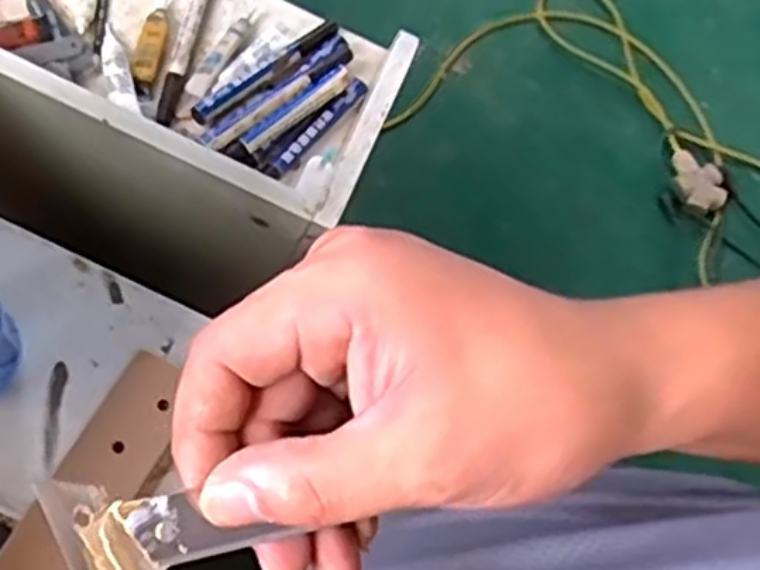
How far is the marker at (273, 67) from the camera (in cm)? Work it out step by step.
Edge pixels: (194, 120), (338, 26)
Real size parallel to the image plane: about 15.2 cm
Size in pixels = sqrt((338 - 194)^2 + (120 - 26)^2) = 172 px
Focal length: about 920 px
Depth = focal length * real size / size in pixels = 920 * 15.2 / 172 = 81.3 cm
